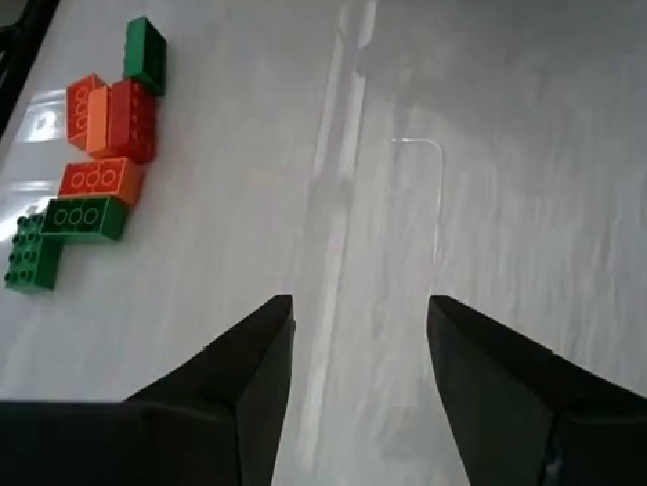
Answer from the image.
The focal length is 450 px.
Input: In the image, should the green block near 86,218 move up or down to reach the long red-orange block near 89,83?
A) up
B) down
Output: A
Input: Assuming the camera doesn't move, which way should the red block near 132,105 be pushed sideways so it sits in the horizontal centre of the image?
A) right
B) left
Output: A
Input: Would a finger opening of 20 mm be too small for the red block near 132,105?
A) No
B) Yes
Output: B
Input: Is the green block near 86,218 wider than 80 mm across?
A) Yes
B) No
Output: B
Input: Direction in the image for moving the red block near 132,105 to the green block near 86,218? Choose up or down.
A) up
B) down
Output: B
